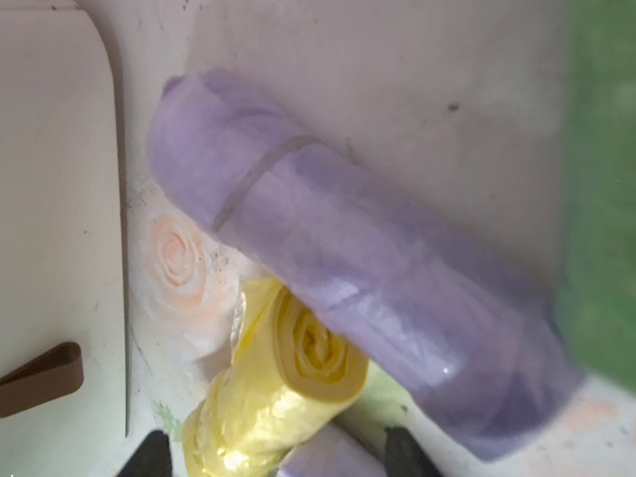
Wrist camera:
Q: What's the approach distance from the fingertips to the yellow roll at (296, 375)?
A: approximately 18 mm
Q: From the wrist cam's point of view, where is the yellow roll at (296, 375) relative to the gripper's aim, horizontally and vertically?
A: 5 mm to the right, 2 mm up
